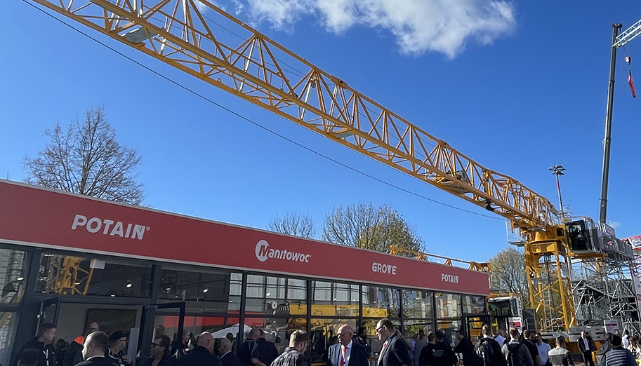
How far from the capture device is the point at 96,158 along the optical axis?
79.5ft

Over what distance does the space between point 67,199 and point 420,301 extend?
10.8 meters

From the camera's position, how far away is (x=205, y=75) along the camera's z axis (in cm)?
1323

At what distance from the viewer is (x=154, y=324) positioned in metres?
9.69

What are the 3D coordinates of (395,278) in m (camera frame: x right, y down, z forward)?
(2.45, 3.02, 14.85)

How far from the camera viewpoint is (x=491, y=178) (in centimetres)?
2088

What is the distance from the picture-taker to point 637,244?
5720 centimetres

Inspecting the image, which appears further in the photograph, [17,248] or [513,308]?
[513,308]

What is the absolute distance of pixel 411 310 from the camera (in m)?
15.3

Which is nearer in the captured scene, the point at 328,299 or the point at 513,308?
the point at 328,299

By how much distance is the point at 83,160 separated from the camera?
24107 millimetres

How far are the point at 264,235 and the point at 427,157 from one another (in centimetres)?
861

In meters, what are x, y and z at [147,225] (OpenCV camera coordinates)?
(-3.15, 0.83, 9.88)

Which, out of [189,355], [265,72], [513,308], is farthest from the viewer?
[513,308]

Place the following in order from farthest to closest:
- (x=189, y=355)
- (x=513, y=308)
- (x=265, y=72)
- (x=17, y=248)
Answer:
(x=513, y=308) → (x=265, y=72) → (x=17, y=248) → (x=189, y=355)

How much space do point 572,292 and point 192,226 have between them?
20129 mm

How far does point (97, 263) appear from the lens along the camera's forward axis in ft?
30.7

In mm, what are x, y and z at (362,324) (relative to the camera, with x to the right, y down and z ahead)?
(1276, 3976, 13347)

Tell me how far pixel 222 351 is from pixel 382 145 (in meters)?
10.2

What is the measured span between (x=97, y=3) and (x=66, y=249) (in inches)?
222

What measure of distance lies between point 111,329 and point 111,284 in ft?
6.51

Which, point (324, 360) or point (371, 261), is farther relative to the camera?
point (371, 261)

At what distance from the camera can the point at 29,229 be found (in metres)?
8.58
